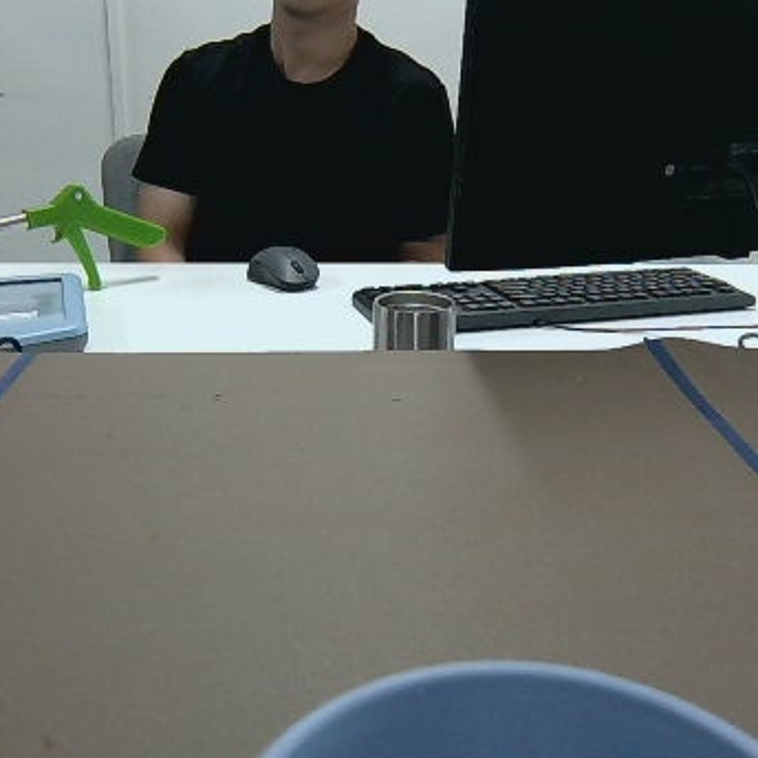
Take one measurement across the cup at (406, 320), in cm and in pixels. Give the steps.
True size ≈ 5.6 cm
Edges: (373, 320), (455, 320)
Size in pixels = 455 - 373 = 82 px
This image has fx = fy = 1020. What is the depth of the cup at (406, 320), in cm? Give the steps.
Depth = focal length * true size / size in pixels = 1020 * 5.6 / 82 = 69.7 cm
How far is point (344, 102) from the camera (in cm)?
137.1
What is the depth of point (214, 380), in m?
0.603
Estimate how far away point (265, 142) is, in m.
1.368
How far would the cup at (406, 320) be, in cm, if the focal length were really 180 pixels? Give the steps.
Depth = focal length * true size / size in pixels = 180 * 5.6 / 82 = 12.3 cm
